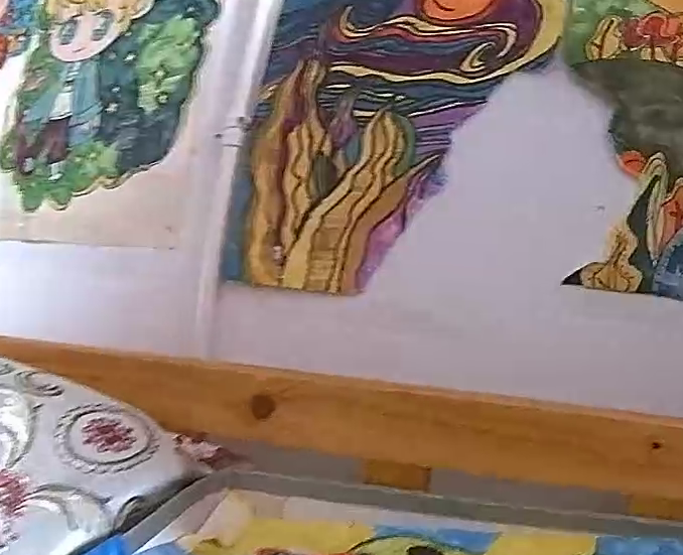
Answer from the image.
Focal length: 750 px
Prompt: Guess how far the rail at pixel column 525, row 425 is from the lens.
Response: I'd say 48.5 centimetres.

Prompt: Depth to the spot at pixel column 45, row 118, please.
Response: It's about 74.2 centimetres away.

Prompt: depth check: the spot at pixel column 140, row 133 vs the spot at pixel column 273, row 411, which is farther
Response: I'd go with the spot at pixel column 140, row 133.

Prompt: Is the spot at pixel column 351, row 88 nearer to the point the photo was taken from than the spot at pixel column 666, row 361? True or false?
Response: false

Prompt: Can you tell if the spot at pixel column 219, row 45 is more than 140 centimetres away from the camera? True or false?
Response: false

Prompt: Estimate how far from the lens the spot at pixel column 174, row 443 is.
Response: Roughly 53.1 centimetres.

